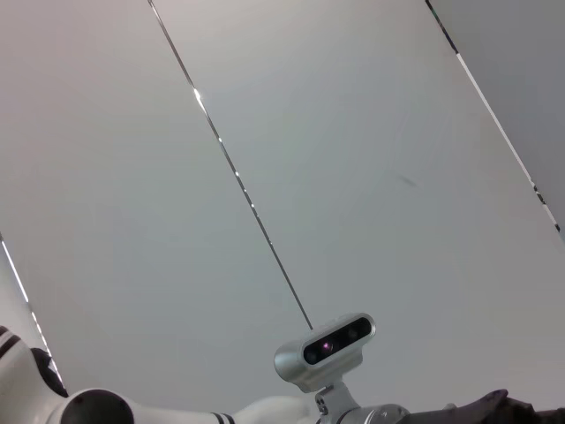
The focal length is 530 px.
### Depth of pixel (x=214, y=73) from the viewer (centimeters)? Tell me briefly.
Roughly 89.0 centimetres.

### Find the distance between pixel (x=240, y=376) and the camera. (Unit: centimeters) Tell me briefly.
Around 82.5 centimetres.

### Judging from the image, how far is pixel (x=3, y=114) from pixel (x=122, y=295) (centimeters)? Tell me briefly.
Close to 36.0 centimetres.

